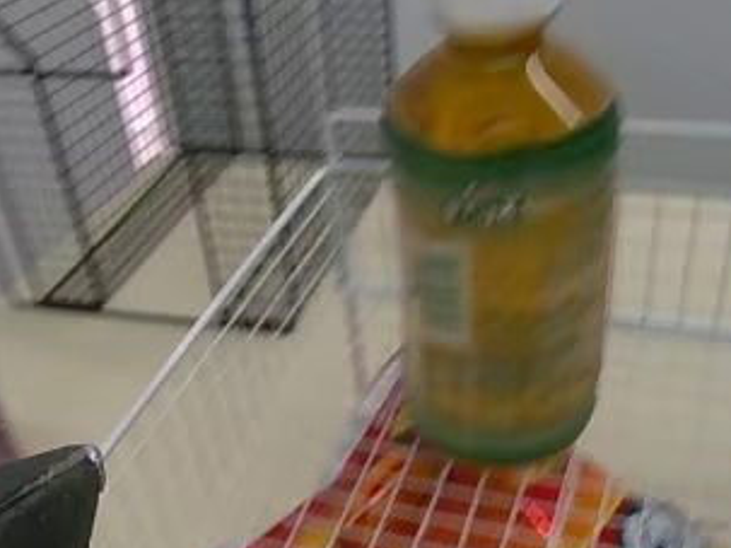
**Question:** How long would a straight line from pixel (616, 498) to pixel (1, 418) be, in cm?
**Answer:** 30.2

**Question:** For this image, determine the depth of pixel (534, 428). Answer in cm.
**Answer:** 27.9

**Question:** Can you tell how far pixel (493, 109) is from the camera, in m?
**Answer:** 0.225

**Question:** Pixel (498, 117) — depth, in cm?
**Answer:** 22.5

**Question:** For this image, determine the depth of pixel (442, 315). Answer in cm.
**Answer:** 25.4

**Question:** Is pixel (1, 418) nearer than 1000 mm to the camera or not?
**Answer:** Yes

